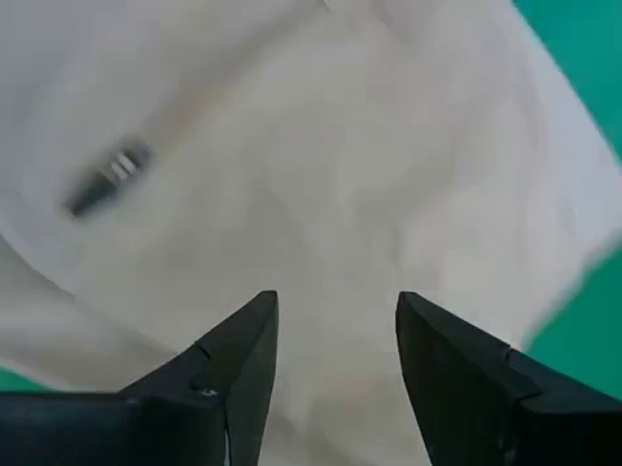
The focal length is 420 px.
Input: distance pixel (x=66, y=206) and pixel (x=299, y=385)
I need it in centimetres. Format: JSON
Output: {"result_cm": 13.3}
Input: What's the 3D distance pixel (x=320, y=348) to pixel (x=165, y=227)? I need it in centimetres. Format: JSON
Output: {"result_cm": 9.6}
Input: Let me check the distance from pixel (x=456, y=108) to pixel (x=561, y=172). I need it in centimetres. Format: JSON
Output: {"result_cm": 10.0}
